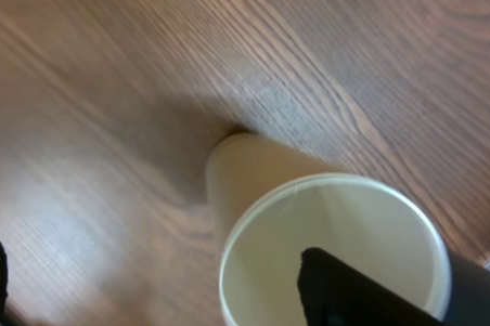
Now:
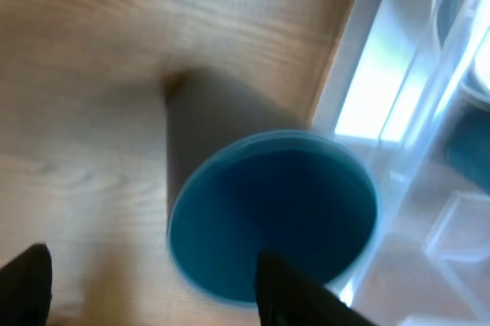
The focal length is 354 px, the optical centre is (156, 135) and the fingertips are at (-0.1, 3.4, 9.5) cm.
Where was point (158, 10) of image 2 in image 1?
[370, 143]
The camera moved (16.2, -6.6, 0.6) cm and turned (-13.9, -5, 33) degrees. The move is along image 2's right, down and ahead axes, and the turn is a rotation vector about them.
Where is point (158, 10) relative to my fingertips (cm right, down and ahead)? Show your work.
Same point in image 1: (370, 143)
Lens distortion: small
Corrected for the turn = (370, 143) rotated by (13.9, 5, -33) degrees = (369, -87)
Disparity in x = 369 - 158 = 211 px
Pixels from centre = 369 - 156 = 213 px
Depth = (focal length * move right - pixels from centre * move ahead) / disparity = (354 * 16.2 - 213 * 0.6) / 211 = (5734.8 - 127.8) / 211 = 5607 / 211 = 26.6 cm
Right of the camera = (x - centre x) * depth / focal length = (158 - 156) * 26.6 / 354 = 0.2 cm
Down from the camera = (y - centre y) * depth / focal length = (10 - 135) * 26.6 / 354 = -9.4 cm
From the fingertips = (right, down, depth) - fingertips = (0.2, -9.4, 26.6) - (-0.1, 3.4, 9.5) = (0.3, -12.8, 17.1) cm
If I closed now, would that point be between the fingertips? no
